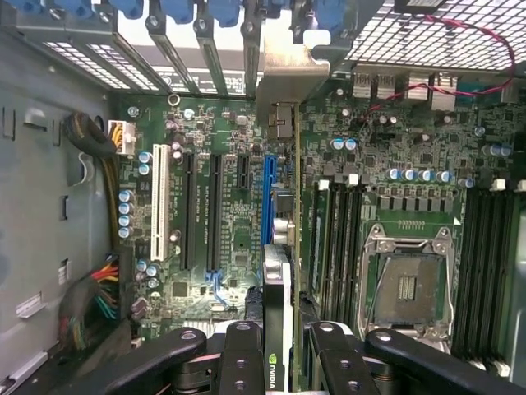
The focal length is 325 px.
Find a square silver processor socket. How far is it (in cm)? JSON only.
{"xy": [408, 284], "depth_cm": 26.1}
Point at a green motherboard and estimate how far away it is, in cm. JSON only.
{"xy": [230, 230], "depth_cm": 25.4}
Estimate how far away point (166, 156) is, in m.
0.24
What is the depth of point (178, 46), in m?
0.15
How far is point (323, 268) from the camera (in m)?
0.26
